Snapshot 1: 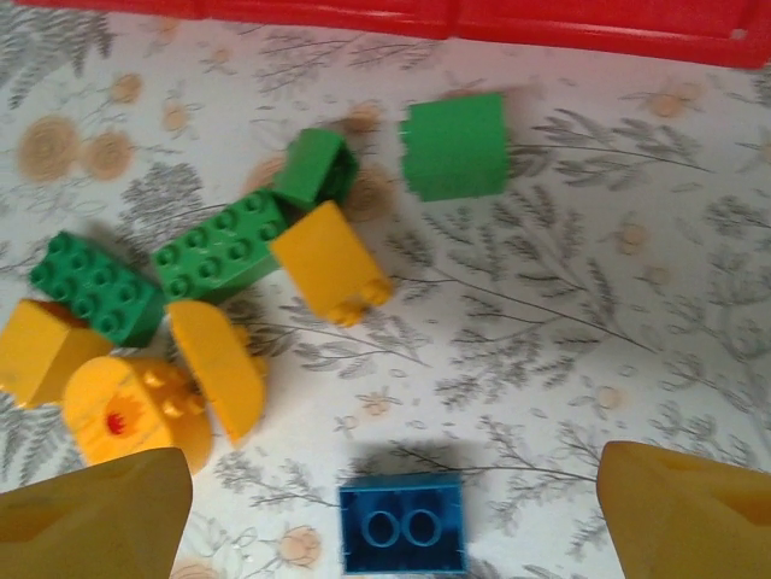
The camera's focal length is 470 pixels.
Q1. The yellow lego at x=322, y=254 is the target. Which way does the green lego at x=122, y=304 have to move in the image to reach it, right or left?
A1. right

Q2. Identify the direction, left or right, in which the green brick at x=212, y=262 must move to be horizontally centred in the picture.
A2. right

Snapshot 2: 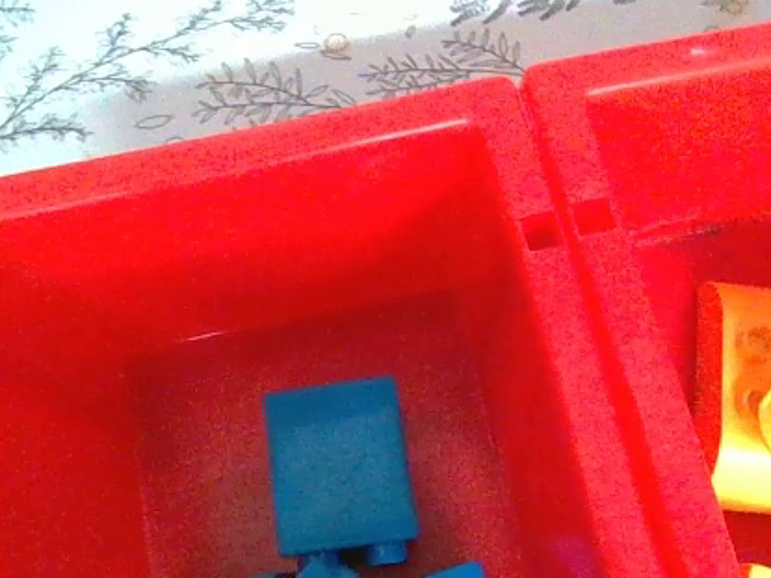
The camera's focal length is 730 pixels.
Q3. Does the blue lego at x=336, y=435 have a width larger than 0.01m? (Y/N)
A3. Y

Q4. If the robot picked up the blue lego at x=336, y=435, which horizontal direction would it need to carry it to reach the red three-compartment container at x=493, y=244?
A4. right

